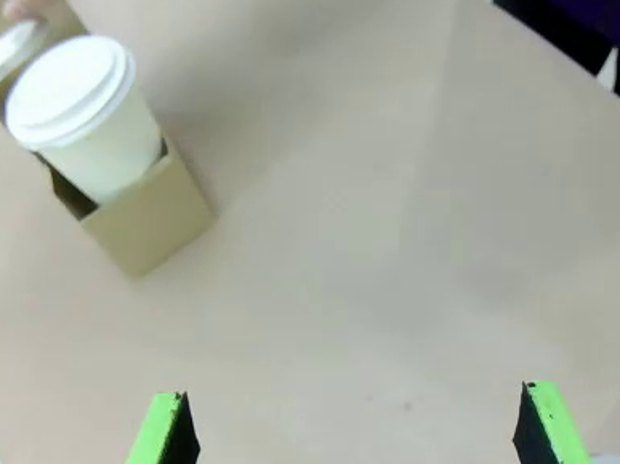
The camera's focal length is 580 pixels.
**depth check: the surface at (473, 29) beyond the surface at (316, 252)?**
Yes

**What depth does the camera see the surface at (348, 269) at, in centimeters? Roughly is fine.**
~42 centimetres

**Estimate how far from the lens the surface at (114, 202) is. Measure in centimeters. Roughly is fine.**
~39 centimetres

